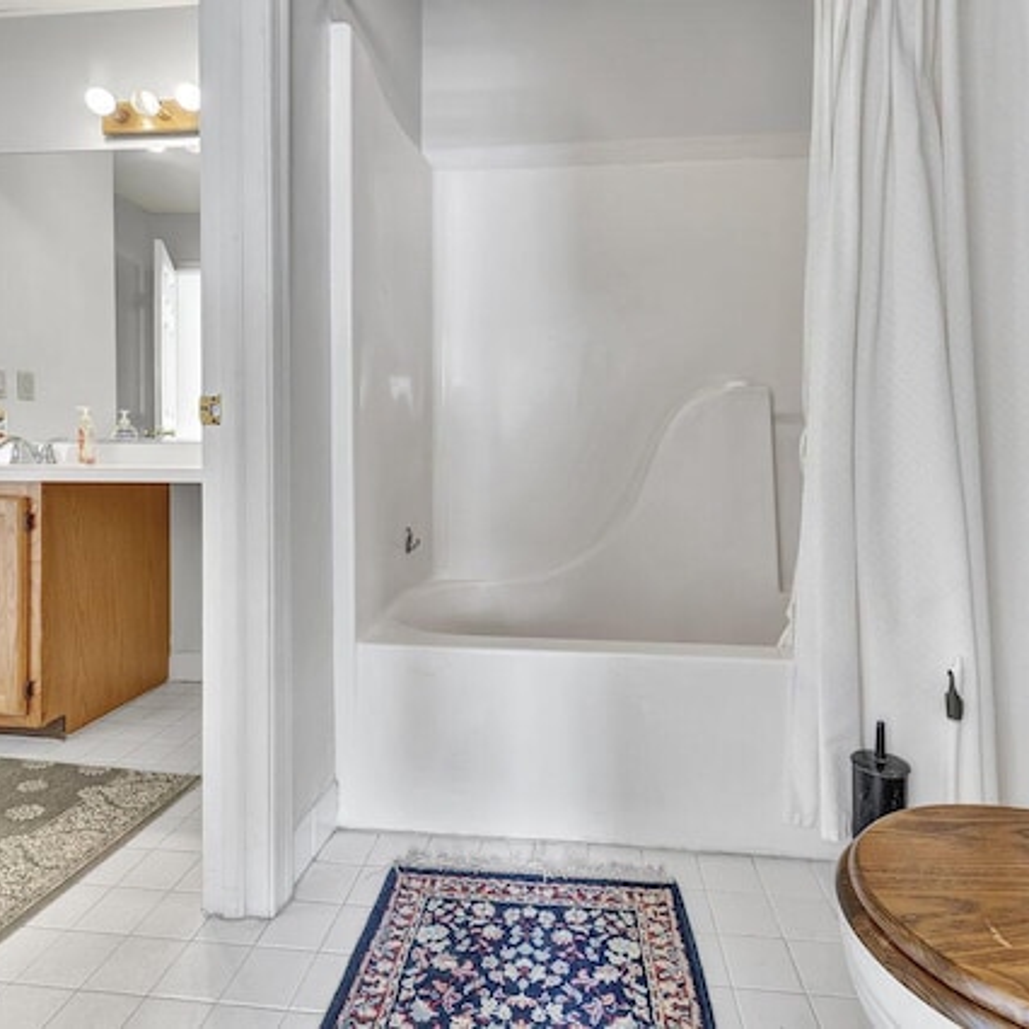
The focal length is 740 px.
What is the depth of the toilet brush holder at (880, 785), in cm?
133.3
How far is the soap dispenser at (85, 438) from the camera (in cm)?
268.8
